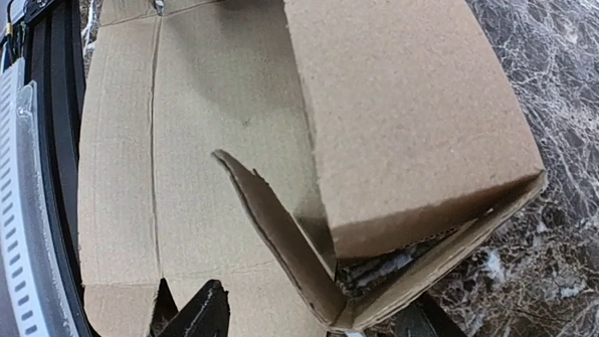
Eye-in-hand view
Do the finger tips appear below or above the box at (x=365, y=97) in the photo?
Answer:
Below.
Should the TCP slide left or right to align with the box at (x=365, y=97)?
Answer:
Right.
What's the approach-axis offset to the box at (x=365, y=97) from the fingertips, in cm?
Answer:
0.7 centimeters.
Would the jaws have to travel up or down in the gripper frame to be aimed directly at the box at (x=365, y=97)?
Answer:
Up.
